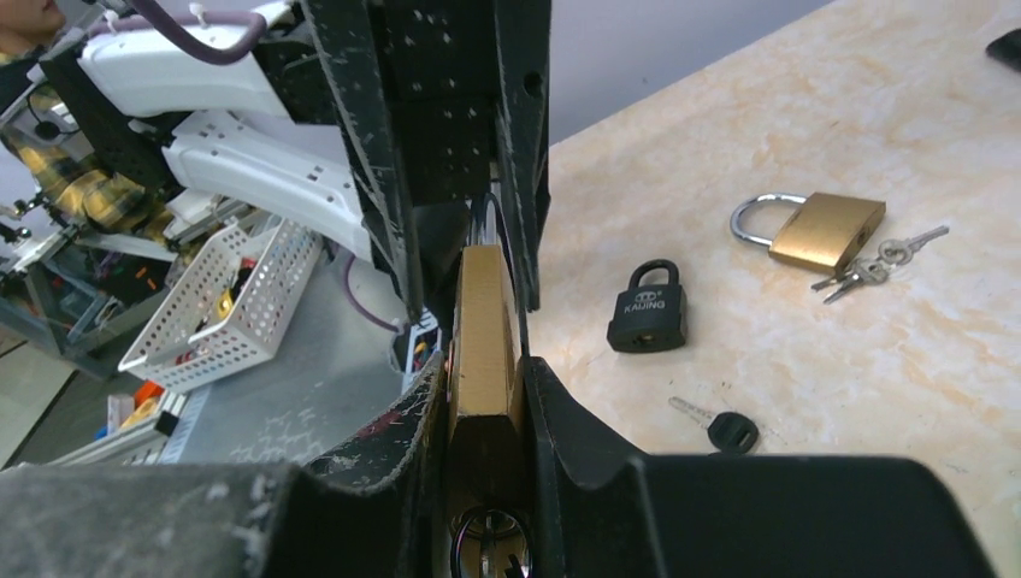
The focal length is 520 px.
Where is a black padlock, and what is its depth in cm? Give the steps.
Pixel: (647, 330)
Endpoints: (617, 305), (685, 305)
Span in the image = 685 − 617 = 68 px
Actual span ≈ 5.2 cm
Distance from the camera = focal length × actual span ÷ span in the image = 520 × 5.2 ÷ 68 = 39.8 cm
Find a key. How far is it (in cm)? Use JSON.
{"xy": [898, 249], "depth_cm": 34.5}
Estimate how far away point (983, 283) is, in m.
0.309
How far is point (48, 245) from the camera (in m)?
2.196
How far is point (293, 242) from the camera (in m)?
0.761
